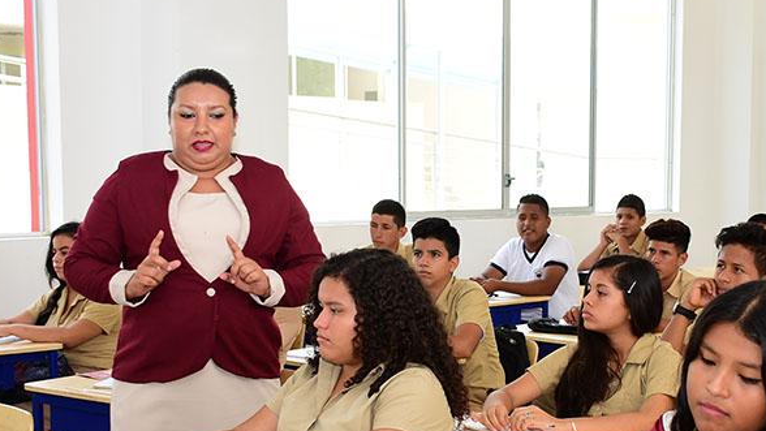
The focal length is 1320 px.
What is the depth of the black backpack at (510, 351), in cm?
509.4
